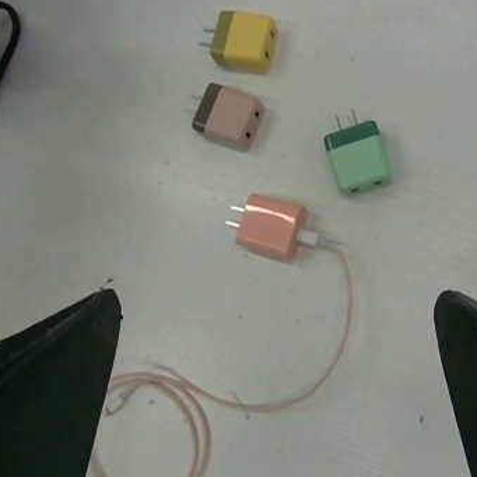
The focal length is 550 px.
Seen from the camera, does reaching the yellow plug from its left put the hand between the teal socket block at pixel (356,148) and the yellow plug?

no

To drag the teal socket block at pixel (356,148) away from the yellow plug, should I pull it rightward in the picture?

yes

Taking the top-left corner as the origin, which would have the maximum y pixel coordinate, the yellow plug or the teal socket block at pixel (356,148)?

the teal socket block

Sliding a ruler held flat across the picture from its bottom edge upward, which of the yellow plug or the teal socket block at pixel (356,148) does the ruler reach first?

the teal socket block

